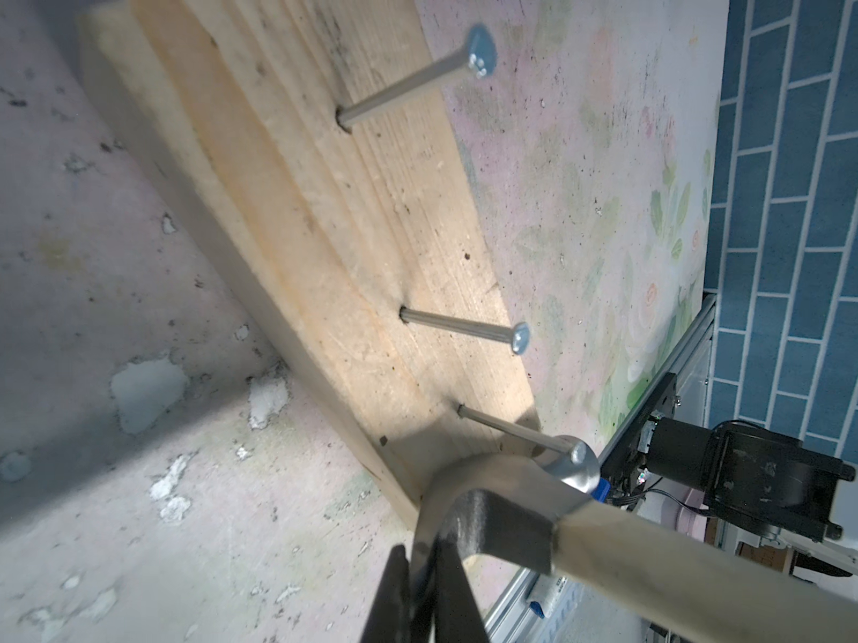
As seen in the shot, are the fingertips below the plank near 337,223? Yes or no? Yes
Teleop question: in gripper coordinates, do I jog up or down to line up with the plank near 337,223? Up
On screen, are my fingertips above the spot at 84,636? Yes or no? Yes
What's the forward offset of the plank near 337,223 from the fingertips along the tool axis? About 0.040 m
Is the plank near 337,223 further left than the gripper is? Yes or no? Yes
